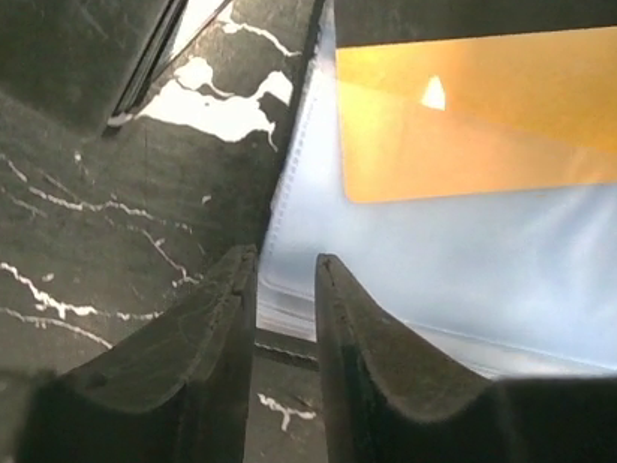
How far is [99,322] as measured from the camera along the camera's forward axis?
171 mm

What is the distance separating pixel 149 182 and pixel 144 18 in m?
0.04

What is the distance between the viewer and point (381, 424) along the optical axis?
5.2 cm

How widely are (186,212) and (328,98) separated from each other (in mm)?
47

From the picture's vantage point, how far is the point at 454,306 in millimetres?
160

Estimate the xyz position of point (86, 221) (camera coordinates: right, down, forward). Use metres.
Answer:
(-0.057, -0.003, 0.163)

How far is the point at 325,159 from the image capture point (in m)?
0.15

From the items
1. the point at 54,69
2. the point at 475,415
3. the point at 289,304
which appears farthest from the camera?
the point at 289,304

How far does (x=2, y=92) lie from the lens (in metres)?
0.14

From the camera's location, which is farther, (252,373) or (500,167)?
(252,373)

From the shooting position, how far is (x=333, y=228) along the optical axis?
0.503 ft

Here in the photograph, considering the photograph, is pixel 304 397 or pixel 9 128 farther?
pixel 304 397

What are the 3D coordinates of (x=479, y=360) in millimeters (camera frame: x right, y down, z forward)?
(42, 32, 165)

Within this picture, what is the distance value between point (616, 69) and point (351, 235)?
2.77 inches

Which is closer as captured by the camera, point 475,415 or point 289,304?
point 475,415

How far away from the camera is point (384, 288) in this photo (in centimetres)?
15.8

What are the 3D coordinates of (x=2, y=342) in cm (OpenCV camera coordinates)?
(-8.2, 3.0, 17.2)

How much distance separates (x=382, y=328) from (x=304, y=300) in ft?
0.21

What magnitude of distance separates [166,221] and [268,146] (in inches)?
1.27

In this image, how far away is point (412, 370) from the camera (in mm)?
81

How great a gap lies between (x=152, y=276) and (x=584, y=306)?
109mm

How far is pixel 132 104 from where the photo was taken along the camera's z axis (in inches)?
5.98

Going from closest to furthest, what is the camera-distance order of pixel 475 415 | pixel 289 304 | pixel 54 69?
pixel 475 415, pixel 54 69, pixel 289 304
